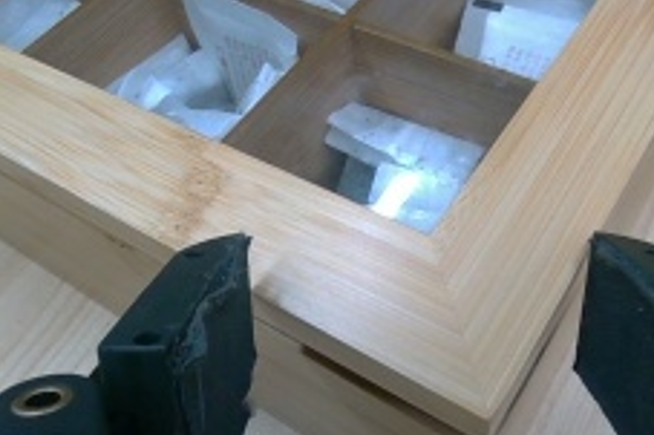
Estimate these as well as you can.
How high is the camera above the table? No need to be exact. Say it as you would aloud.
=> One hundred seventy-six millimetres.
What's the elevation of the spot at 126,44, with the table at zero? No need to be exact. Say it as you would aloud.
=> Sixty-one millimetres.
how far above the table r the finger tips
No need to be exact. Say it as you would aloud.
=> Seventy-eight millimetres.
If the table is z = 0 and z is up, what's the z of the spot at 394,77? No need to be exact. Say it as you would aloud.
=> Sixty-five millimetres.
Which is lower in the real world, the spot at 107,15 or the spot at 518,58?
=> The spot at 518,58.
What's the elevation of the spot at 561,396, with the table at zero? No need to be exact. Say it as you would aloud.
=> Zero millimetres.
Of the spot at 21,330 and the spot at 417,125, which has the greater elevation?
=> The spot at 417,125.
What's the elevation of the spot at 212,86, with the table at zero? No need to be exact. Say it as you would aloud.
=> Forty-three millimetres.
